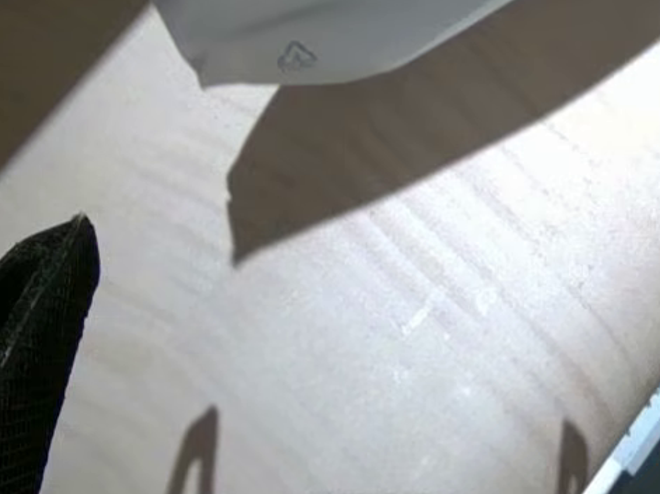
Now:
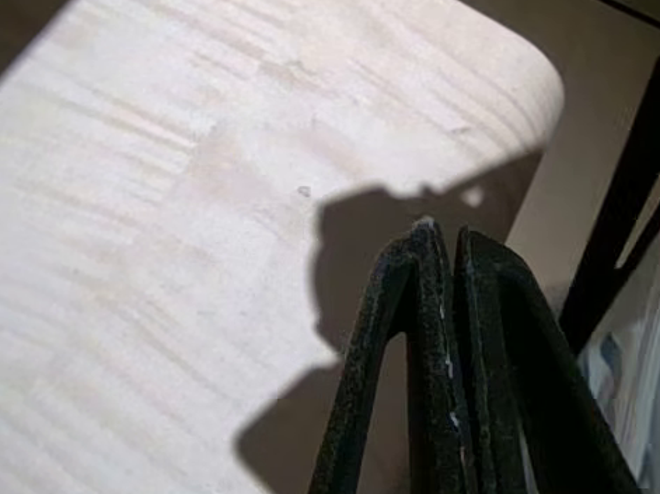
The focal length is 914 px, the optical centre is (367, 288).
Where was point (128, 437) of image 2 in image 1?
[455, 167]
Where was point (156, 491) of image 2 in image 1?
[477, 226]
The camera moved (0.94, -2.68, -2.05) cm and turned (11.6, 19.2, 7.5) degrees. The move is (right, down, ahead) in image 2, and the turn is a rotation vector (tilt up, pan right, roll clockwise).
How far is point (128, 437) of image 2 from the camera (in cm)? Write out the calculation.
Match in image 1: (455, 167)
Lens distortion: small
With the camera's turn undone = (455, 167) rotated by (-11.6, -19.2, -7.5) degrees = (140, 363)
Shift in y = 363 - 437 = -74 px
Pixels from centre = 363 - 288 = 75 px
Depth = (focal length * move down - pixels from centre * move ahead) / shift = (914 * (-2.68) - 75 * (-2.05)) / (-74) = (-2449.52 - (-153.75)) / (-74) = -2295.77 / (-74) = 31.0 cm
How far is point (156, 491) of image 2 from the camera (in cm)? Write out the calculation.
Match in image 1: (477, 226)
Lens distortion: small
With the camera's turn undone = (477, 226) rotated by (-11.6, -19.2, -7.5) degrees = (170, 420)
Shift in y = 420 - 491 = -71 px
Pixels from centre = 420 - 288 = 132 px
Depth = (focal length * move down - pixels from centre * move ahead) / shift = (914 * (-2.68) - 132 * (-2.05)) / (-71) = (-2449.52 - (-270.6)) / (-71) = -2178.92 / (-71) = 30.7 cm
